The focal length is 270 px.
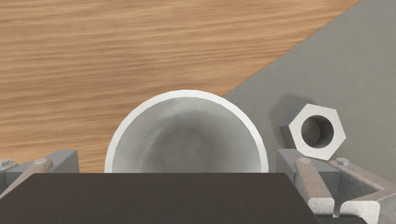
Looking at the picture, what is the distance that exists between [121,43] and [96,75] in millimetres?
33

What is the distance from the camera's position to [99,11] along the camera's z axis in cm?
22.0

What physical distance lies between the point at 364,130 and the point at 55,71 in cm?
25.6

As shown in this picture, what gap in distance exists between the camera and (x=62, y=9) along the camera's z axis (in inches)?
8.60

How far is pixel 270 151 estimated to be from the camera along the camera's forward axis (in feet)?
0.71

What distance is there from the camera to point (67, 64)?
21.5 centimetres

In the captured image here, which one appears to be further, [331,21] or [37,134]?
[331,21]

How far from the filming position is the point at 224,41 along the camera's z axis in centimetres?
22.4

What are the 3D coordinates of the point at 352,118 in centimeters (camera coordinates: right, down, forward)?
(12.8, 0.5, 22.3)

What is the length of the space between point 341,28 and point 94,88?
21.2 cm

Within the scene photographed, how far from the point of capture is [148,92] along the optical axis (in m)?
0.22

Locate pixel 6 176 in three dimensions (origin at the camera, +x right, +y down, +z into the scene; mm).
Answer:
(-75, 26, 106)

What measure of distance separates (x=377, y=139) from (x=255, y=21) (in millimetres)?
140

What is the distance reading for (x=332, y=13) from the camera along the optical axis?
0.23 m

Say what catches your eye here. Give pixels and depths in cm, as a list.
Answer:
- cup (186, 137): 21.0 cm
- nut (325, 125): 21.0 cm

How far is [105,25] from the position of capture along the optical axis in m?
0.22
